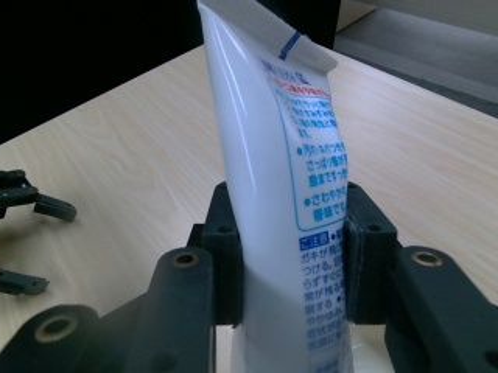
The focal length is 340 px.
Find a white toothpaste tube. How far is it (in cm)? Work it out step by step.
Location: (270, 66)
Opposite edges: (228, 190), (346, 179)
Size in pixels = √((346 − 228)² + (190 − 179)²) = 119 px
Real size ≈ 3.1 cm
Depth = focal length × real size ÷ size in pixels = 340 × 3.1 ÷ 119 = 8.9 cm
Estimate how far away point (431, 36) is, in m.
1.598
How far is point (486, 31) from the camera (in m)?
1.221
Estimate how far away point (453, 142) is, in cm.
37.0
